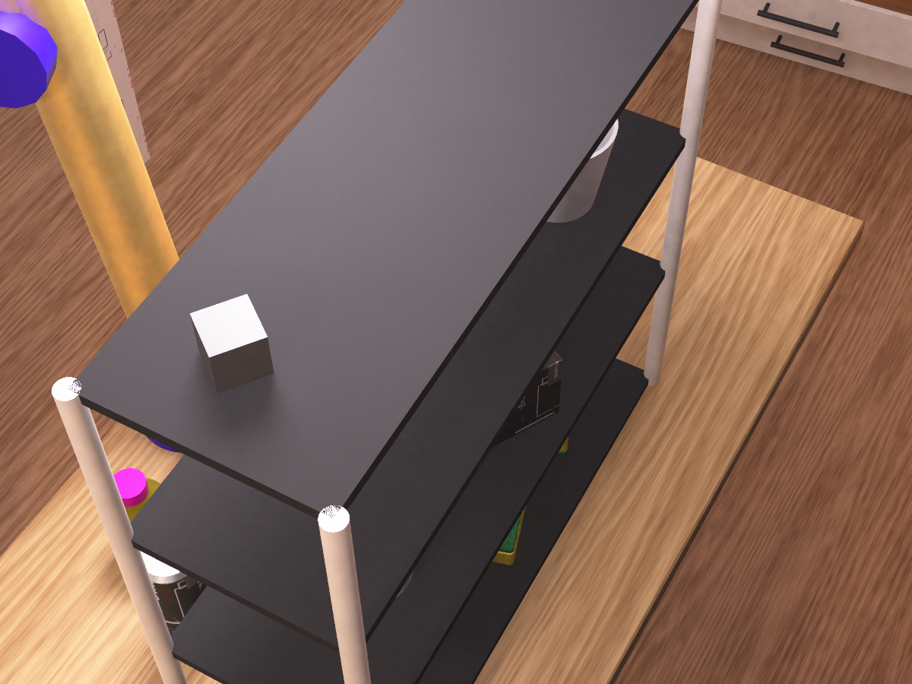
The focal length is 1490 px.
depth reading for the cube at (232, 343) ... 0.81 m
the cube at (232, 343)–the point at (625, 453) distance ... 0.65 m
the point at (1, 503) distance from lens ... 2.46 m
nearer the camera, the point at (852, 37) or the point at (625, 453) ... The point at (625, 453)
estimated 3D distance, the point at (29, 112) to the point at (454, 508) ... 2.14 m
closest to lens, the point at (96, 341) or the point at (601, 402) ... The point at (601, 402)
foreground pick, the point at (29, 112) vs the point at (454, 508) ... The point at (454, 508)
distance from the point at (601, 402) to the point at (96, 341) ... 1.47 m
